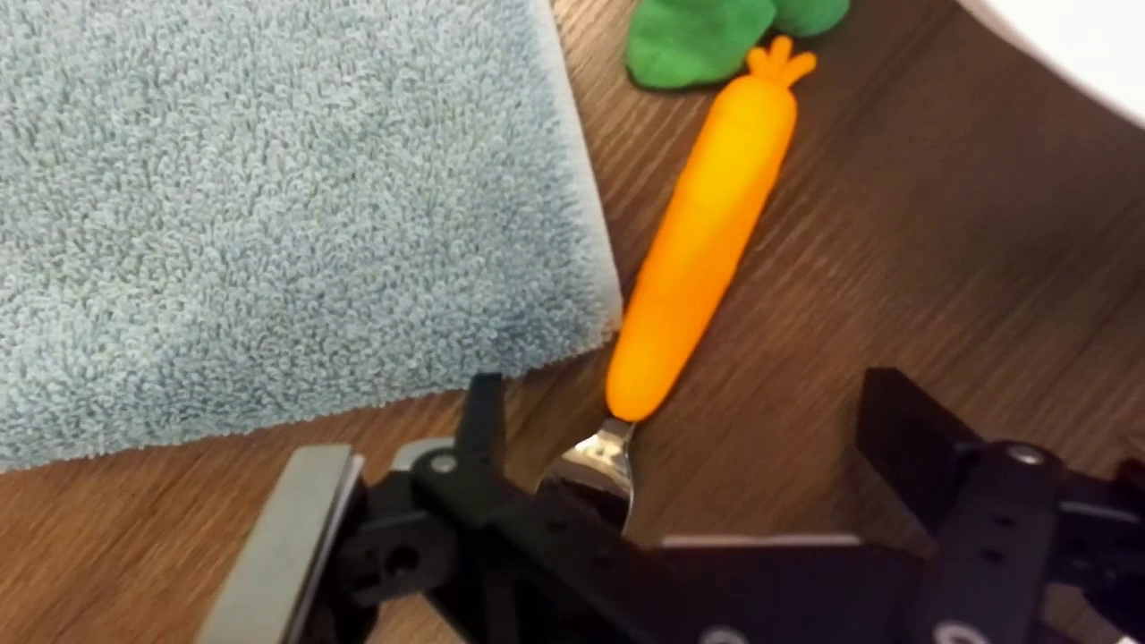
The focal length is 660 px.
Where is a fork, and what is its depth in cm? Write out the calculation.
Position in the image: (701, 241)
Edge pixels: (646, 258), (723, 293)
Size in pixels = sqrt((723 - 646)**2 + (293 - 258)**2) = 85 px
Physical size ~ 2.1 cm
Depth = focal length * physical size / size in pixels = 660 * 2.1 / 85 = 16.3 cm
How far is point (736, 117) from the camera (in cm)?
15.6
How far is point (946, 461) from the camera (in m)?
0.13
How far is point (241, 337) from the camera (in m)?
0.16
